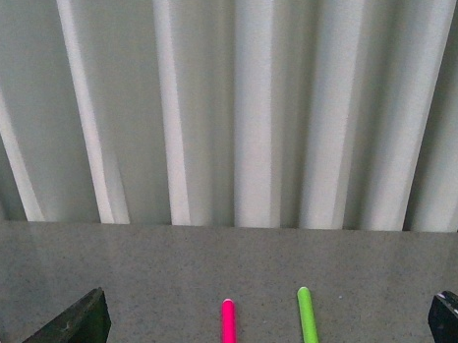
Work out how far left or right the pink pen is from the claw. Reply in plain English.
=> The lateral move that lines the hand up with the pink pen is 0.011 m left.
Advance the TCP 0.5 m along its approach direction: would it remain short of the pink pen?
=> nope
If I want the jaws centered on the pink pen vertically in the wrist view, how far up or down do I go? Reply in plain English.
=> Looking through the wrist camera, the vertical separation between the gripper's forward line and the pink pen is 0.260 m down.
